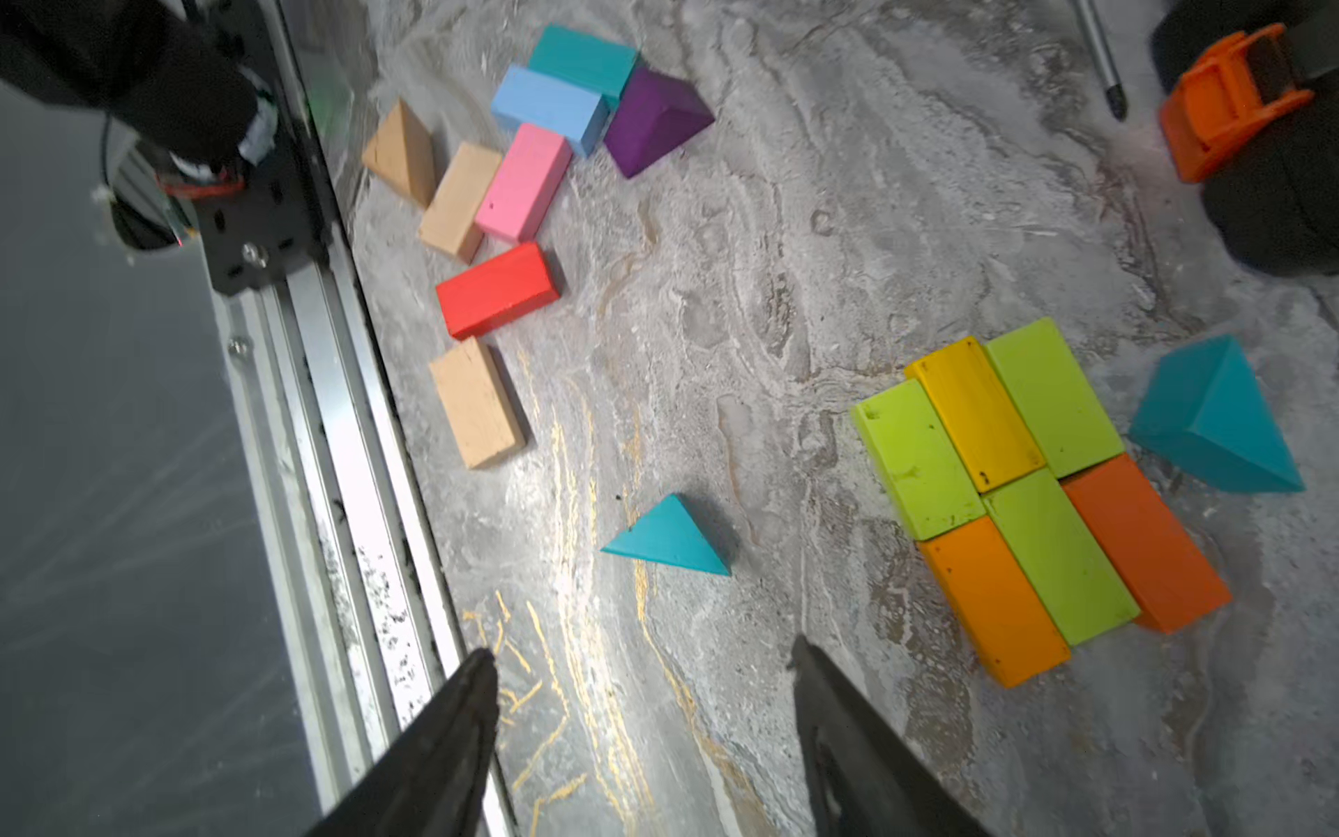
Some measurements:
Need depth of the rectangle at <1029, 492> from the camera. Maybe 198 millimeters.
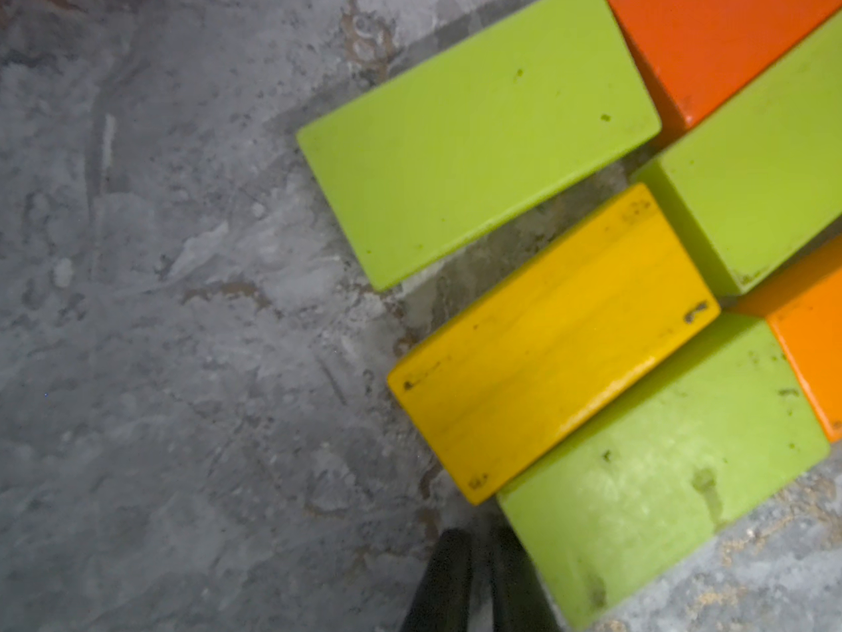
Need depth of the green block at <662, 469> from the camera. Maybe 82 millimeters.
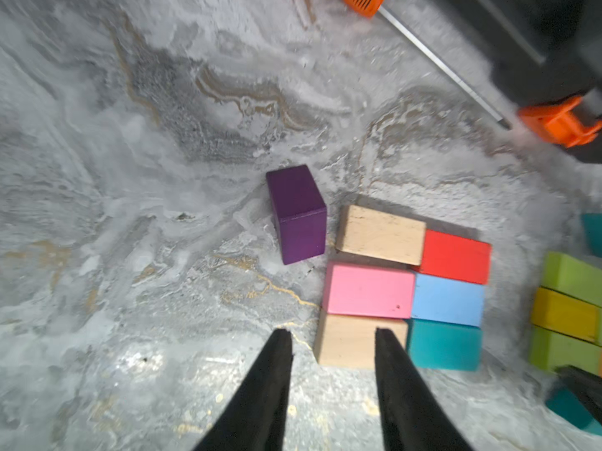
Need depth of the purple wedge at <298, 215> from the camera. Maybe 158 millimeters.
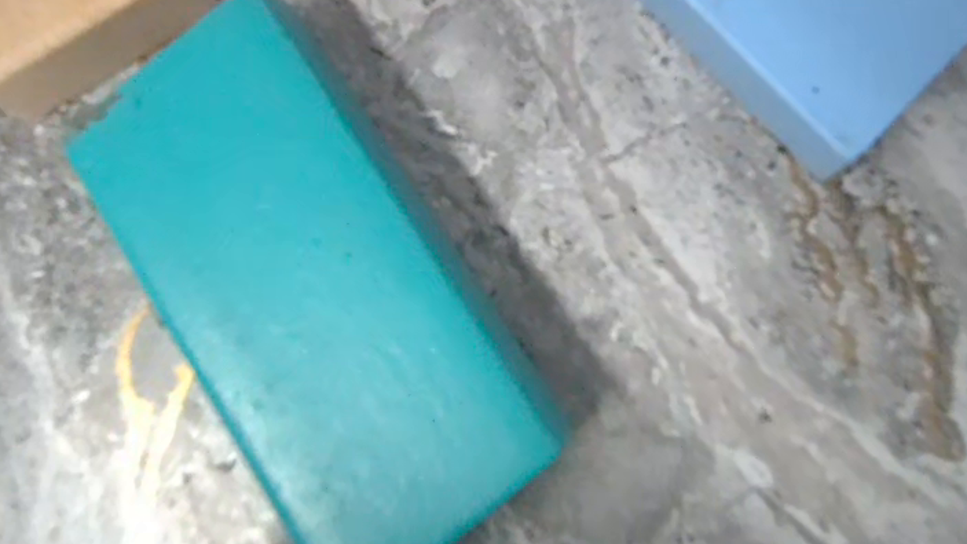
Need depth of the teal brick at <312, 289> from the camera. Maybe 97 millimeters.
